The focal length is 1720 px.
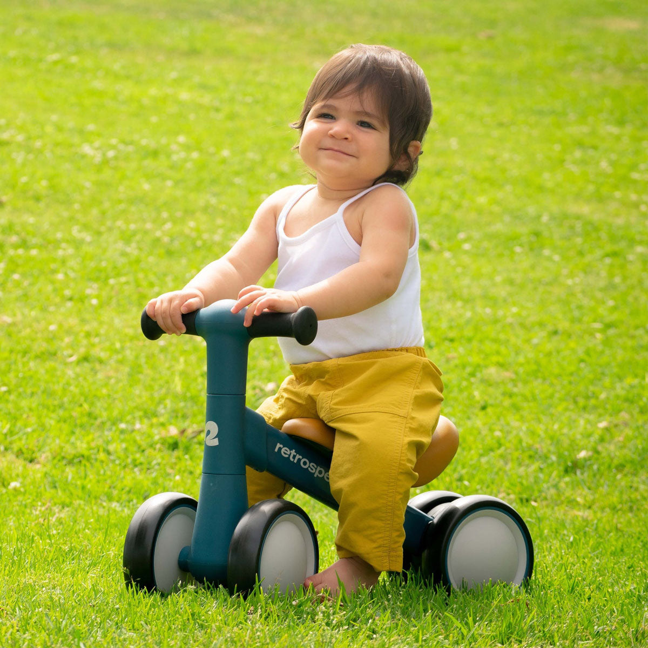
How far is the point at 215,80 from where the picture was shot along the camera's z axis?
3034 cm

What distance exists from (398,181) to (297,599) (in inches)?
64.6

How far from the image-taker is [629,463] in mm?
9695

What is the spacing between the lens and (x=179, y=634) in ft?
14.4

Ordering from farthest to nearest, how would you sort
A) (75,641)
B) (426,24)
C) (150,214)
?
(426,24), (150,214), (75,641)

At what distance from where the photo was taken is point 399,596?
17.9 ft

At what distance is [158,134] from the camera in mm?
23781

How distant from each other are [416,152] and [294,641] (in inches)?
80.9

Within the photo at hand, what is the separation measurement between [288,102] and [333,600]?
23635mm

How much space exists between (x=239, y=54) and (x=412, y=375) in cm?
3017

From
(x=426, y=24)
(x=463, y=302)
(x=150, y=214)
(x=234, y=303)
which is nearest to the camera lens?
(x=234, y=303)

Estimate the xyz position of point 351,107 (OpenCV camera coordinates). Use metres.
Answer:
(0.09, -0.70, 5.58)

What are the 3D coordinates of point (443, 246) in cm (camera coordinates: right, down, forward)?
(128, -83, 1845)

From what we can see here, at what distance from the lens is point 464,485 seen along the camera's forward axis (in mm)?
8836

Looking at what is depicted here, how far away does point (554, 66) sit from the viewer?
38.2 metres

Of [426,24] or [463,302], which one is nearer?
[463,302]

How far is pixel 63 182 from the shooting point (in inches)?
752

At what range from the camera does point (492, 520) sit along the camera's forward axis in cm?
602

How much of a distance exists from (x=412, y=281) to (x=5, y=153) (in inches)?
598

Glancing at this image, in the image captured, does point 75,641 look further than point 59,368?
No

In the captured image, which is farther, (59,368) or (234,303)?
(59,368)

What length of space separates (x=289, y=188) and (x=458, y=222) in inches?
539

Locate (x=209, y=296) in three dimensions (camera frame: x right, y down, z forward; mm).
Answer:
(-380, -92, 5719)
